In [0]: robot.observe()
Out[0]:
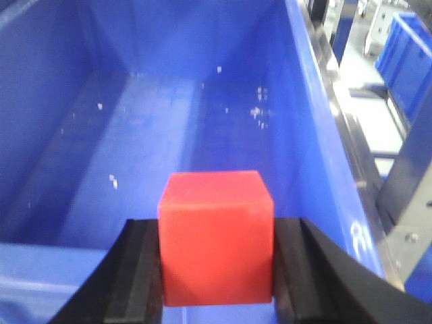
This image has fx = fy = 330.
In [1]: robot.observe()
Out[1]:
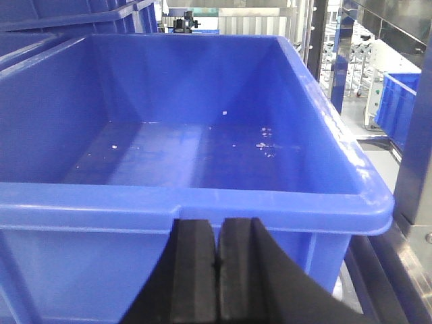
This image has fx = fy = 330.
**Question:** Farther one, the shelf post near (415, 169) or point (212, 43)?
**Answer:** Point (212, 43)

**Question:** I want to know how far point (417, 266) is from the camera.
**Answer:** 32.7 cm

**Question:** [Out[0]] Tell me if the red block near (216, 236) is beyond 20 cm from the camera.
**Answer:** Nope

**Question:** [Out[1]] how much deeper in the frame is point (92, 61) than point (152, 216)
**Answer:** 41.0 cm

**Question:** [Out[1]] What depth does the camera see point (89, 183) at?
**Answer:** 47.6 cm

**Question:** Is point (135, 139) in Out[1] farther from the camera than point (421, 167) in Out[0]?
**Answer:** Yep

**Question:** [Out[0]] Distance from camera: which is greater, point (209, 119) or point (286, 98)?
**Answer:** Point (209, 119)

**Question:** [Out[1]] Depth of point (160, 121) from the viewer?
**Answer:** 65.5 cm

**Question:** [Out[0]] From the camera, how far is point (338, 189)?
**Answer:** 22.6 cm

